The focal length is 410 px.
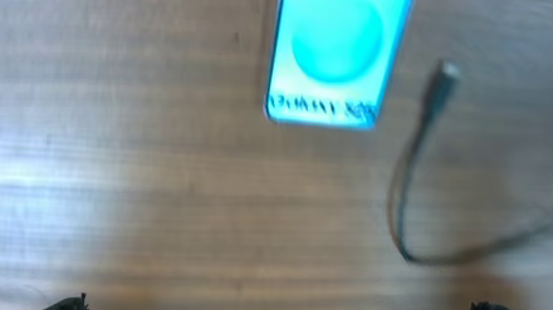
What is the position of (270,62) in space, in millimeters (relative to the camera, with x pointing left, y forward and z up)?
(3, 234, 52)

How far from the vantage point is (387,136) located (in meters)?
0.265

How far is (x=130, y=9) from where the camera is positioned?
214 millimetres

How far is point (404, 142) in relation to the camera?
26.8 cm

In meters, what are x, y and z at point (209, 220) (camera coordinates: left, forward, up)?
(0.046, 0.281, -0.045)

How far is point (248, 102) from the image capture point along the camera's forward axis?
0.244 meters

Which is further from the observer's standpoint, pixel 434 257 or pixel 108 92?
pixel 434 257

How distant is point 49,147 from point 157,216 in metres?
0.077

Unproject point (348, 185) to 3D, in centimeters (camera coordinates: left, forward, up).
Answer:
(-5.0, 27.9, -2.1)

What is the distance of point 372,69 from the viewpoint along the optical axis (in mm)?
234

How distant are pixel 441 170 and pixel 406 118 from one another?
0.170 feet

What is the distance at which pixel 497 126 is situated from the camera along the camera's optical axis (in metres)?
0.269

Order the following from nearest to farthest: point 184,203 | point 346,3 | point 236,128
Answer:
1. point 346,3
2. point 236,128
3. point 184,203

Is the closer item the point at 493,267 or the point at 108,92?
the point at 108,92

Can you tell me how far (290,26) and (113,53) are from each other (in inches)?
3.76

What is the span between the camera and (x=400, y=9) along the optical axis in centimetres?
22.1

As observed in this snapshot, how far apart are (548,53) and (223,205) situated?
228 millimetres

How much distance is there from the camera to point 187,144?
253mm

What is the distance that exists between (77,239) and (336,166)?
18.2 cm

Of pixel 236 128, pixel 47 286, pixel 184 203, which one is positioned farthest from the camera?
pixel 47 286

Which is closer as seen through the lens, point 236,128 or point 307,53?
point 307,53

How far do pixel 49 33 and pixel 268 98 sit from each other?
118 mm

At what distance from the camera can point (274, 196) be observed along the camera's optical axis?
277mm
